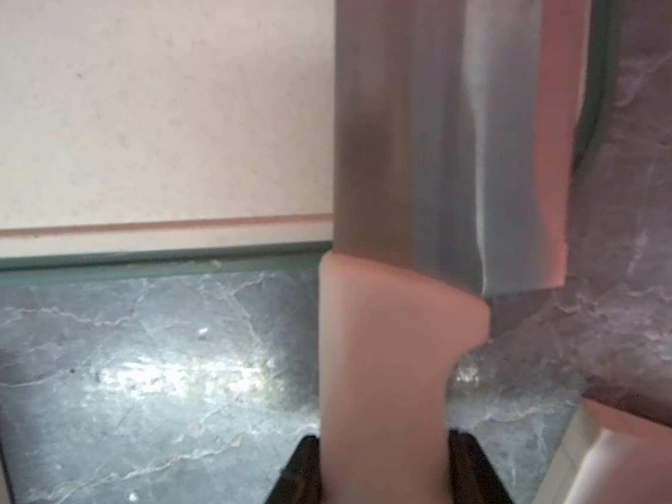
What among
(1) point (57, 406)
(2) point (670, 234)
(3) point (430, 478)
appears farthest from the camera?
(1) point (57, 406)

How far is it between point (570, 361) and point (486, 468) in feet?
0.16

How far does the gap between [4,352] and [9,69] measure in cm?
6.7

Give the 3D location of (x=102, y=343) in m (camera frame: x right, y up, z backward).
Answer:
(-0.061, -0.023, -0.115)

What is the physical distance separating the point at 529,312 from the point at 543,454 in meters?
0.04

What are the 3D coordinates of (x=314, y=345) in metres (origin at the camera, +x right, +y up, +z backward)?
(-0.005, -0.024, -0.112)

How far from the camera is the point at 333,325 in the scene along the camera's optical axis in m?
0.07

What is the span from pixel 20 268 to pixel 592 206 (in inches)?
5.65

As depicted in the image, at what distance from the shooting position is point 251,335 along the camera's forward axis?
112 mm

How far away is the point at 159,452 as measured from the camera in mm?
122

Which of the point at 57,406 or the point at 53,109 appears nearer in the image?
the point at 53,109

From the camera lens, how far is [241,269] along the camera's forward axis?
106 millimetres

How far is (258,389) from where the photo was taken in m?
0.12

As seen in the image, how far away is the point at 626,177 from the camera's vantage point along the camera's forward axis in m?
0.10

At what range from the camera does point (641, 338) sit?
0.351 feet

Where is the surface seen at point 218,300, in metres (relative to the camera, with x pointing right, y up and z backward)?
(-0.030, -0.012, -0.110)

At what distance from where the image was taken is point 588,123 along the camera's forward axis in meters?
0.09

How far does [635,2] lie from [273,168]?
0.10 m

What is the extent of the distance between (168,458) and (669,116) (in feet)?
0.53

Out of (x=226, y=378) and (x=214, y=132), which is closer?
(x=214, y=132)

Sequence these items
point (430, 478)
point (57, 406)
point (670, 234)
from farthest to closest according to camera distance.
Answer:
point (57, 406), point (670, 234), point (430, 478)

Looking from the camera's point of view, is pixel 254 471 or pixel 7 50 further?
pixel 254 471

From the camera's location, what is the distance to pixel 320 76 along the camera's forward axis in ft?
0.30
